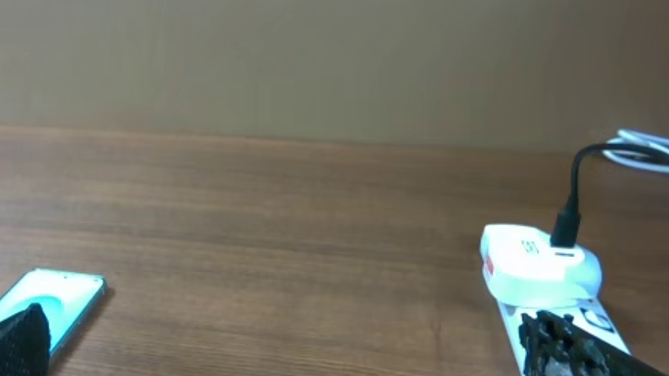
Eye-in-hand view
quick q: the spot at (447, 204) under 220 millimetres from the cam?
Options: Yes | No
No
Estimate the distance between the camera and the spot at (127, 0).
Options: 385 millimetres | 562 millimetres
562 millimetres
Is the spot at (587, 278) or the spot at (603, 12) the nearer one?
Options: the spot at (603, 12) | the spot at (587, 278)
the spot at (587, 278)
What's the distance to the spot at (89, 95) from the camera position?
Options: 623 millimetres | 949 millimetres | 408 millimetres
623 millimetres
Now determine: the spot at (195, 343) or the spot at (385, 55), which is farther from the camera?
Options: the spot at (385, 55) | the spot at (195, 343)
the spot at (385, 55)
